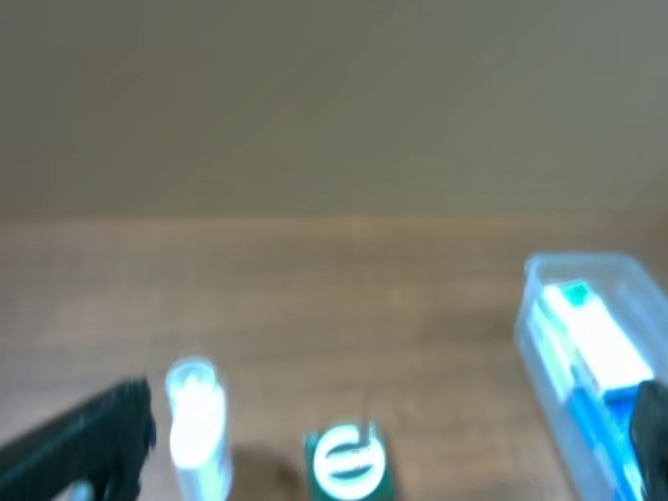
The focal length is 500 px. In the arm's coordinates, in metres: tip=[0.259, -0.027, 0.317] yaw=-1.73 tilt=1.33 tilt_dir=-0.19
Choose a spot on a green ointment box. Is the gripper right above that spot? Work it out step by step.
Green ointment box: at (348, 455)
Going straight down, the gripper lands: below the image
Gap right in the image ~ -0.004 m
Gap up in the image ~ 0.132 m
Image right, in the arm's axes = (cos(yaw), sin(yaw)) = (cos(-1.73), sin(-1.73)) = (-0.159, -0.987)
Image up, in the arm's axes = (-sin(yaw), cos(yaw)) = (0.987, -0.159)
Move = gap right * image right + gap up * image up = -0.004 * (-0.159, -0.987) + 0.132 * (0.987, -0.159) = (0.131, -0.017) m
New position = tip + move = (0.259, -0.027) + (0.131, -0.017) = (0.390, -0.044) m
Length of the move = sqrt(0.131**2 + (-0.017)**2) = 0.132 m
Lined up (within 0.02 m)? 0.132 >= 0.02, so no
